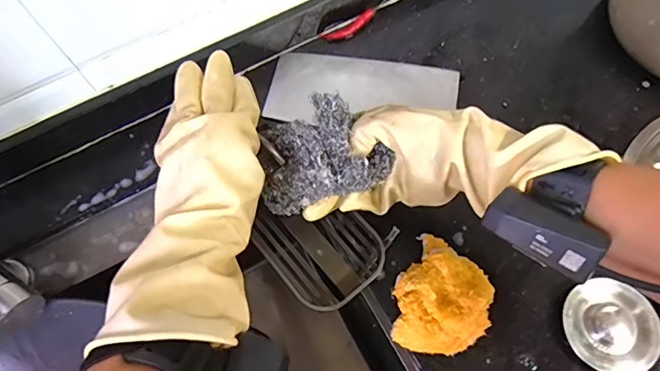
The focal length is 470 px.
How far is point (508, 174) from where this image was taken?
1.047ft

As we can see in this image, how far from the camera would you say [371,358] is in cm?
62.3

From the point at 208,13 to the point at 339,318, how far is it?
16.26 inches

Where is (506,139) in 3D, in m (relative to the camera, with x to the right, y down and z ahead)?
(0.130, -0.034, 0.345)

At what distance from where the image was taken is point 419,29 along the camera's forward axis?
1.927ft

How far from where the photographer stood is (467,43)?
22.56 inches

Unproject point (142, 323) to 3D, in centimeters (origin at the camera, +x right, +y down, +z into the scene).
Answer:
(-10.3, 7.6, 25.7)

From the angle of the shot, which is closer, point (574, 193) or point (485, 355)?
point (574, 193)

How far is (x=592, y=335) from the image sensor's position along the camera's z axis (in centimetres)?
42.7

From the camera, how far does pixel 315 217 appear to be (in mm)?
398

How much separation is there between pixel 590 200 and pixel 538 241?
0.167 ft

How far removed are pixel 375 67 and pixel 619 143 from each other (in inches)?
11.12

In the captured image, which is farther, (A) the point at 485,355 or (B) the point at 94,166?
(B) the point at 94,166

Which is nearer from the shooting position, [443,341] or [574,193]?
[574,193]

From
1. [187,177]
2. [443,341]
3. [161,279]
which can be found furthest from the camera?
[443,341]

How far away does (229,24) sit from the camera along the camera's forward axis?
51.1 cm

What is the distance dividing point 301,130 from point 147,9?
0.219 m

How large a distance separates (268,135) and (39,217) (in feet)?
0.935

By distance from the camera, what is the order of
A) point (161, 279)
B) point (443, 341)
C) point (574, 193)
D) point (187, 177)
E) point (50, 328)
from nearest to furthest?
point (161, 279), point (574, 193), point (187, 177), point (443, 341), point (50, 328)

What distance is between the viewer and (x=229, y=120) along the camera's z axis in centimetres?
36.0

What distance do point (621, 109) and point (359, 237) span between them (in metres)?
0.342

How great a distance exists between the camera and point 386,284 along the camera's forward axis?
0.458 meters

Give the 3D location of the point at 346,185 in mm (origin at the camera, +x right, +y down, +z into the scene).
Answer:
(13, 0, 372)
